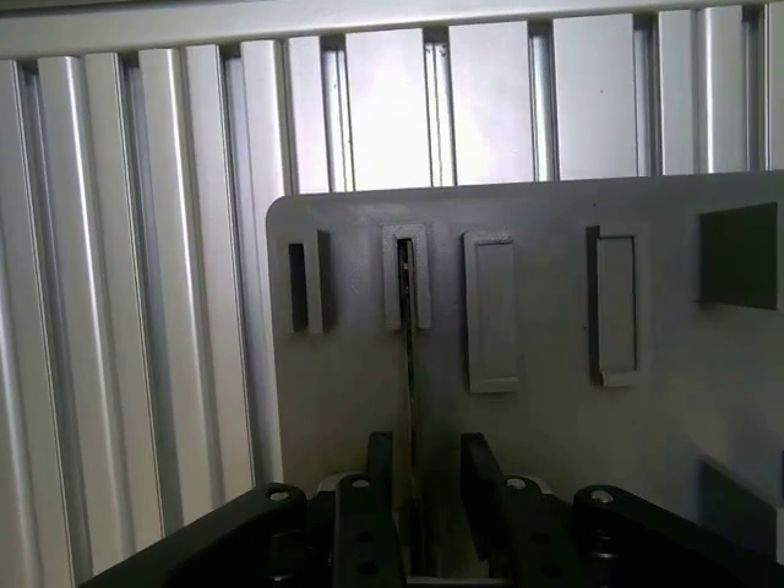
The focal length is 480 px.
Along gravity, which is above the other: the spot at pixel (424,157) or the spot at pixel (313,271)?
The spot at pixel (313,271)
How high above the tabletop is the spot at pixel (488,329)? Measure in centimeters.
1.5 centimeters
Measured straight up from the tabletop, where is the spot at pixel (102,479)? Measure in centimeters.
0.0 centimeters
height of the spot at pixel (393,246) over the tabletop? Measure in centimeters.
2.9 centimeters
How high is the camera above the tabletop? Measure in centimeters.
18.9 centimeters
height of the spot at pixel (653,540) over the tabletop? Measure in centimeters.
10.4 centimeters
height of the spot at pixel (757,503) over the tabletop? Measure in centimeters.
3.7 centimeters
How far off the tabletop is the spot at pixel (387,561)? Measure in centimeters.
11.5 centimeters
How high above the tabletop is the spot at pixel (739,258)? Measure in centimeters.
2.9 centimeters
